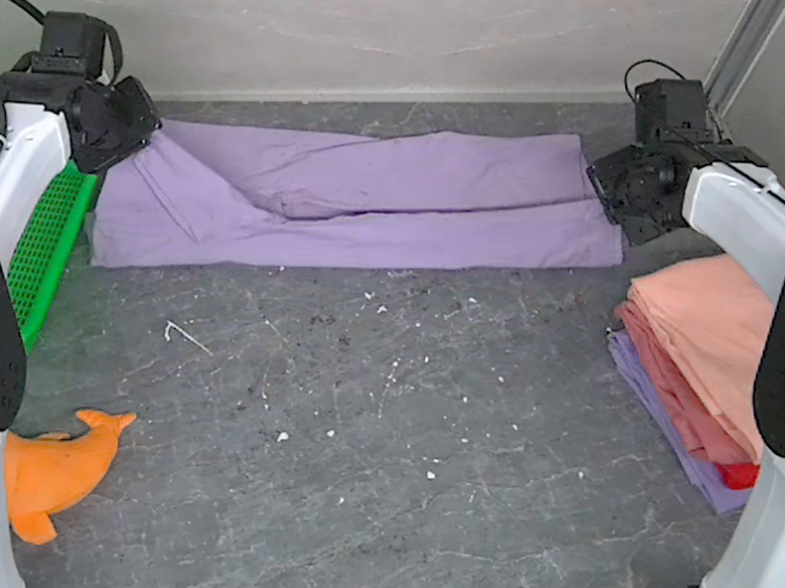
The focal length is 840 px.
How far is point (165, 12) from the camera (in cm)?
116.4
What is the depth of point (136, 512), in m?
0.864
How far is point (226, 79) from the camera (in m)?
1.246
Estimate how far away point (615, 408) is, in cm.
93.4
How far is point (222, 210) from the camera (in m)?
1.016
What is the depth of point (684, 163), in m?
0.718
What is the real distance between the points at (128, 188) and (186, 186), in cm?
6.9
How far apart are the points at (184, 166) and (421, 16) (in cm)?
39.8
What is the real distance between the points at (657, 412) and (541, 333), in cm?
14.7
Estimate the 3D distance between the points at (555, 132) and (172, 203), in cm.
55.5
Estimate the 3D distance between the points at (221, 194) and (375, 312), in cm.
23.3
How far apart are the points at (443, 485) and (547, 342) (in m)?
0.219
